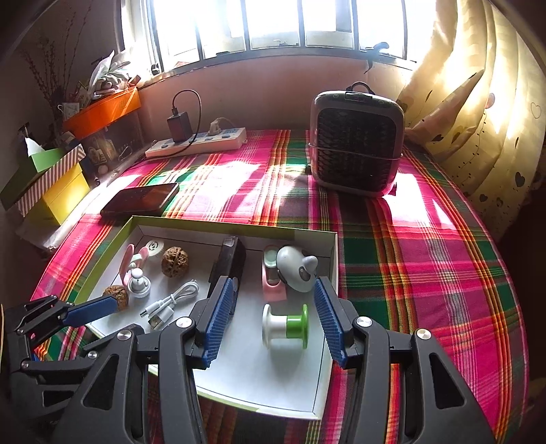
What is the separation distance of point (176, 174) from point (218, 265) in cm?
27.3

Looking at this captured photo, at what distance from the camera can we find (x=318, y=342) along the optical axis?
143 mm

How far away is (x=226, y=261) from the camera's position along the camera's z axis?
0.175 metres

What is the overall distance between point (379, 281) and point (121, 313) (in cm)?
26.4

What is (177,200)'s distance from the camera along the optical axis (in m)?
0.295

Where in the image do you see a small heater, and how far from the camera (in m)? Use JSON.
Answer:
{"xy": [357, 143], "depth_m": 0.215}

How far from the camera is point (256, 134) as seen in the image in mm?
474

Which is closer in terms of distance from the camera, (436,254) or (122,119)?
(436,254)

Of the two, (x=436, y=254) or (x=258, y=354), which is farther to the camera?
(x=436, y=254)

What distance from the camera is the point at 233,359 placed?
0.139 m

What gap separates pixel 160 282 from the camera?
194mm

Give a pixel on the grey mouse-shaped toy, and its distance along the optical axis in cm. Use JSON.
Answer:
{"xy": [297, 270], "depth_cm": 16.3}

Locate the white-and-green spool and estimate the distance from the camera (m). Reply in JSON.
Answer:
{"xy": [285, 326], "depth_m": 0.132}

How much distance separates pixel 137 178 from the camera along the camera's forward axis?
0.386m

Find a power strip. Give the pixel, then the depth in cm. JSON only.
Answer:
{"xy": [198, 142], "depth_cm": 41.9}

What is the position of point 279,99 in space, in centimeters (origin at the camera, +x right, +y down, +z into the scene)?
(2.1, -33.5, 47.0)

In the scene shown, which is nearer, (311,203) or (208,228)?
(208,228)

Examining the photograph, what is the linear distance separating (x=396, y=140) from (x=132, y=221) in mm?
335

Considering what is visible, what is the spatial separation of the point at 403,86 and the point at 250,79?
15.20 inches

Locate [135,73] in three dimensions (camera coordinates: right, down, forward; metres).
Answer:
(-0.405, -0.464, 0.393)

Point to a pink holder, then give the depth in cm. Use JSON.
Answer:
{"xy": [271, 283], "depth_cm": 16.4}

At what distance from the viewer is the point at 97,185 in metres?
0.413

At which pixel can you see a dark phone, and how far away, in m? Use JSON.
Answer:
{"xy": [142, 202], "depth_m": 0.290}
